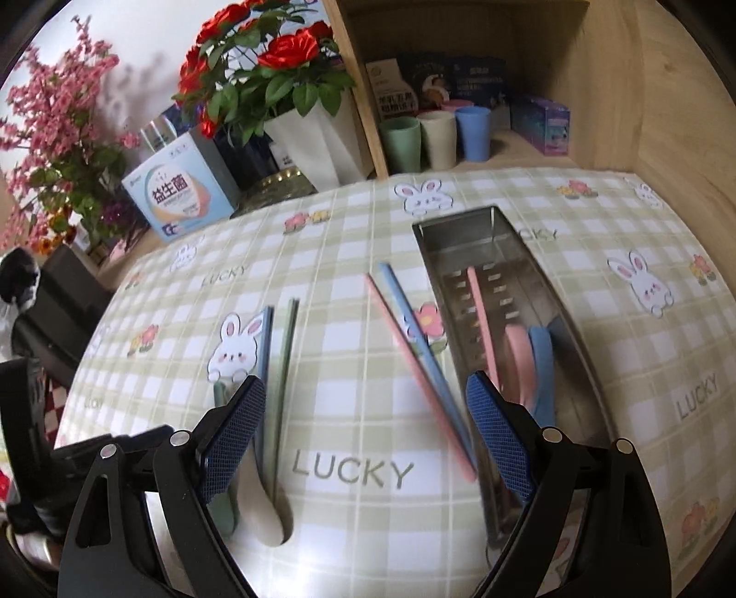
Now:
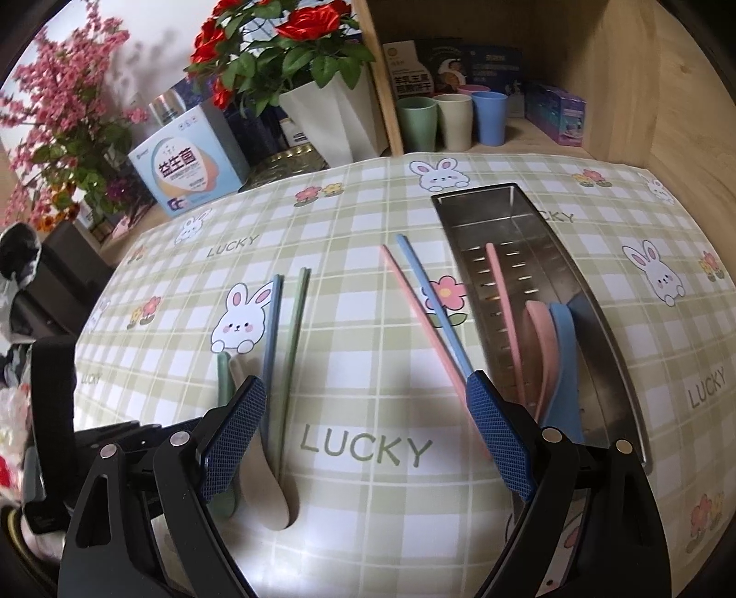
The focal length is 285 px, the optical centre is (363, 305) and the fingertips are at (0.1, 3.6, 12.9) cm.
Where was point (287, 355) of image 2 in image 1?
[278, 384]
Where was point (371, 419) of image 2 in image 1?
[356, 444]
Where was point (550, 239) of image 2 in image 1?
[528, 262]
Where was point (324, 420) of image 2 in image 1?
[313, 445]
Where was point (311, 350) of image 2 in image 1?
[300, 380]
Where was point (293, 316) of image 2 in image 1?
[283, 346]
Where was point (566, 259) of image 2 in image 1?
[544, 282]
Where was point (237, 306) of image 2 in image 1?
[230, 336]
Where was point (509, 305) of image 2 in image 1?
[488, 331]
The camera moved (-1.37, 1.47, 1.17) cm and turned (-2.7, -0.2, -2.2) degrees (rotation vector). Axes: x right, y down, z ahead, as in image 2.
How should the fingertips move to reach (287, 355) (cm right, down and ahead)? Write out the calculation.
Match in image 1: (278, 384)
Lens distortion: too large to triangulate
Depth by eye ~ 24.1 cm
Right of the camera ~ -6.7 cm
Down from the camera ~ 4.3 cm
From the fingertips = (right, down, depth) - fingertips = (-6.7, 4.3, 24.1) - (0.1, 3.6, 12.9) = (-6.8, 0.7, 11.2) cm
Is that point where the fingertips would close? no
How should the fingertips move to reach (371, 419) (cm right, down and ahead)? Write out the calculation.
Match in image 1: (356, 444)
Lens distortion: small
Without the rotation = (356, 444) rotated by (2.7, 0.2, 2.2) degrees = (352, 427)
Shift in x = 352 - 371 = -19 px
Pixels from centre = 352 - 363 = -11 px
Depth = (focal length * move right - pixels from centre * move ahead) / shift = (285 * (-1.37) - (-11) * 1.17) / (-19) = (-390.45 - (-12.87)) / (-19) = -377.58 / (-19) = 19.9 cm
Right of the camera ~ 0.6 cm
Down from the camera ~ 8.4 cm
From the fingertips = (right, down, depth) - fingertips = (0.6, 8.4, 19.9) - (0.1, 3.6, 12.9) = (0.5, 4.8, 7.0) cm
Is that point where the fingertips would close? no
